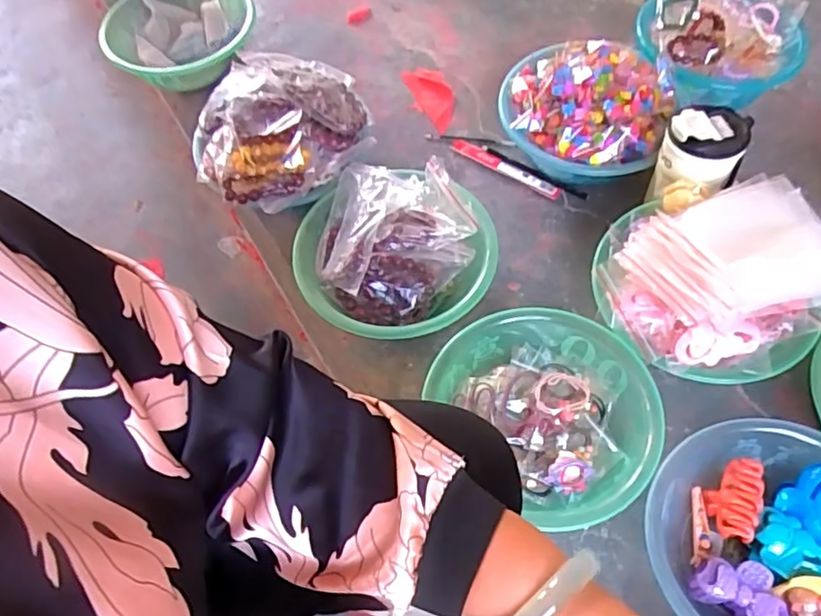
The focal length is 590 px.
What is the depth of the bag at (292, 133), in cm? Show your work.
Opposite edges: (193, 133), (370, 133)
Actual size ≈ 22.9 cm
Size in the image = 370 - 193 = 177 px
Depth = focal length × actual size / size in the image = 590 × 22.9 / 177 = 76.3 cm
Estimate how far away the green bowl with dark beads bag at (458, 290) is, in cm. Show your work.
Opposite edges: (291, 261), (499, 261)
Actual size ≈ 25.4 cm
Size in the image = 499 - 291 = 208 px
Depth = focal length × actual size / size in the image = 590 × 25.4 / 208 = 72.0 cm
